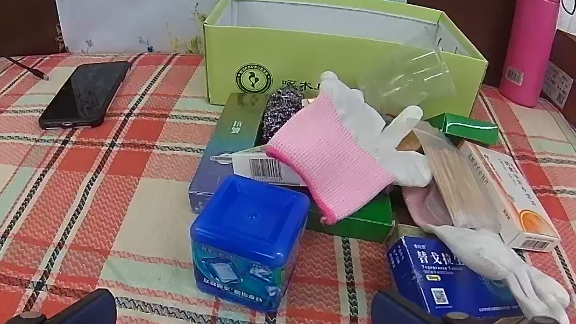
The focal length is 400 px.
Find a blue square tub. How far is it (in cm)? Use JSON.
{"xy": [249, 240], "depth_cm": 20.3}
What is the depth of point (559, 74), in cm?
43.3
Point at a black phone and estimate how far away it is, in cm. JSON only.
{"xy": [85, 94], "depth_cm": 40.9}
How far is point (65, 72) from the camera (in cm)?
46.9
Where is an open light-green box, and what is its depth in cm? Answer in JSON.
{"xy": [335, 46], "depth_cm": 33.8}
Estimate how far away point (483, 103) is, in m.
0.429
